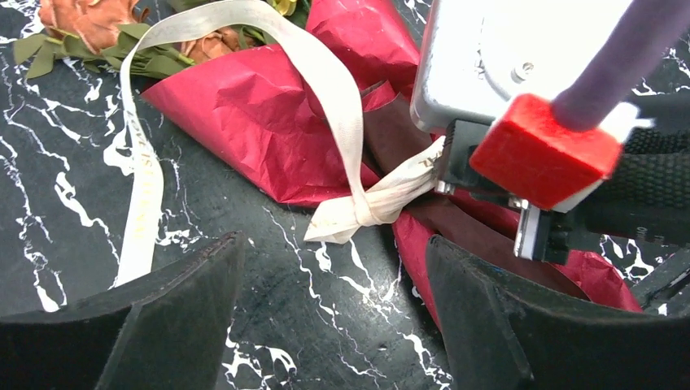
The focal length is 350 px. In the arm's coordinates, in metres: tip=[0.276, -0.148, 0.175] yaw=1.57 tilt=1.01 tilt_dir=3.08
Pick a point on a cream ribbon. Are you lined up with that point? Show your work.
Cream ribbon: pixel (369, 207)
Where the gripper would land if lowered straight down: (317, 243)
Offset right in the picture ≈ 0.033 m
Offset up in the picture ≈ 0.024 m
Picture right, in the arm's axes = (cos(yaw), sin(yaw)) = (cos(1.57), sin(1.57)) = (0.001, 1.000)
Picture up, in the arm's axes = (-sin(yaw), cos(yaw)) = (-1.000, 0.001)
Move = offset right × picture right + offset up × picture up = 0.033 × (0.001, 1.000) + 0.024 × (-1.000, 0.001) = (-0.024, 0.033) m
Goal = tip + move = (0.276, -0.148) + (-0.024, 0.033) = (0.252, -0.115) m
Distance to move = √((-0.024)² + 0.033²) = 0.041 m
Lined up (within 0.02 m)? 0.041 ≥ 0.02, so no
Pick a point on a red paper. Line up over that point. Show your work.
Red paper: pixel (250, 115)
Where the gripper would land if lowered straight down: (317, 243)
Offset right in the picture ≈ -0.051 m
Offset up in the picture ≈ 0.088 m
Picture right, in the arm's axes = (cos(yaw), sin(yaw)) = (cos(1.57), sin(1.57)) = (0.001, 1.000)
Picture up, in the arm's axes = (-sin(yaw), cos(yaw)) = (-1.000, 0.001)
Move = offset right × picture right + offset up × picture up = -0.051 × (0.001, 1.000) + 0.088 × (-1.000, 0.001) = (-0.088, -0.051) m
Goal = tip + move = (0.276, -0.148) + (-0.088, -0.051) = (0.188, -0.199) m
Distance to move = √((-0.088)² + (-0.051)²) = 0.102 m
Lined up before the move (within 0.02 m)? 0.102 ≥ 0.02, so no
